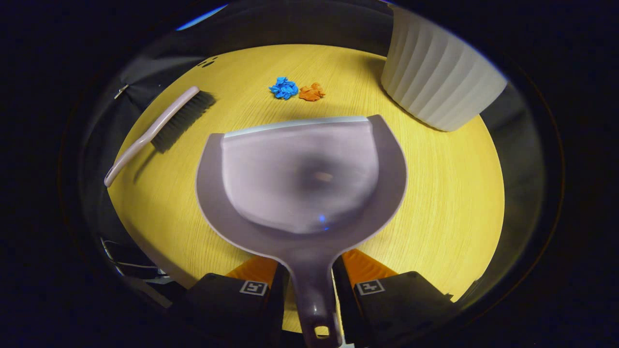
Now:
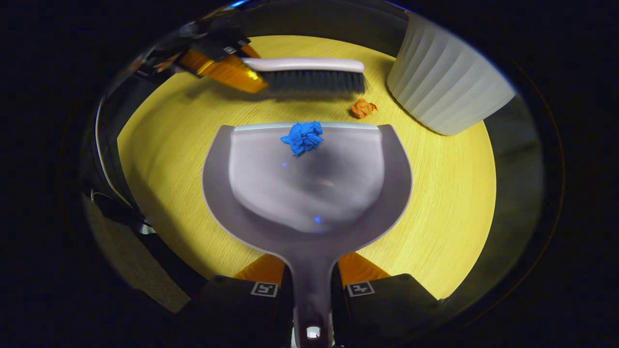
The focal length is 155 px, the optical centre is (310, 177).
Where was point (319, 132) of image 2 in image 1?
moved
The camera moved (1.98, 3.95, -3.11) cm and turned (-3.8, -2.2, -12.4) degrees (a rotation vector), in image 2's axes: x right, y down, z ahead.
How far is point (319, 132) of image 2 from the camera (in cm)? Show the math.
Same point in image 1: it moved, so can't triangulate
Estimated depth ≈ 18.3 cm
